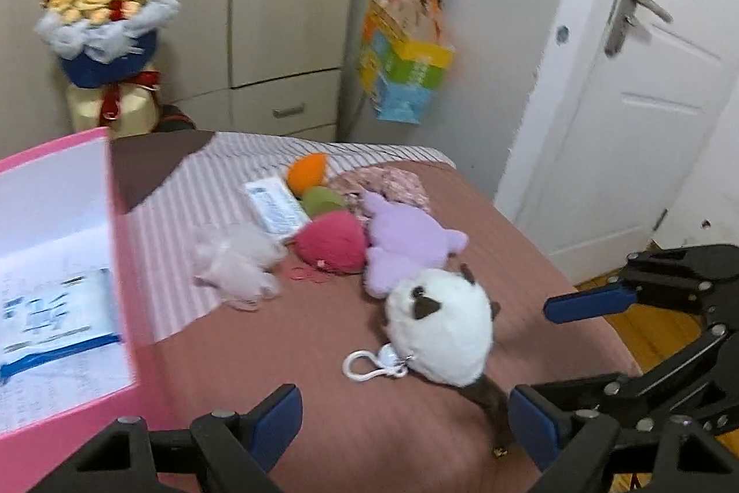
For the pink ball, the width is 6.4 centimeters.
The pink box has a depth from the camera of 30.6 centimeters.
